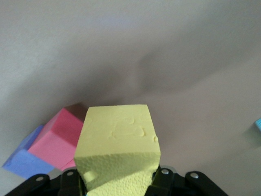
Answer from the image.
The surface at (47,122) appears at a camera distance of 277mm.
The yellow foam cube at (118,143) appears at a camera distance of 115mm.
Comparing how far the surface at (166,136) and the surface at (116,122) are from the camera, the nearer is the surface at (116,122).
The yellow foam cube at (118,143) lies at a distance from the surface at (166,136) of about 215mm.
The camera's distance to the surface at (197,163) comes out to 354mm.
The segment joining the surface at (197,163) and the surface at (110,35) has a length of 324mm.
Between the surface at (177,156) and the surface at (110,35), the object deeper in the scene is the surface at (177,156).
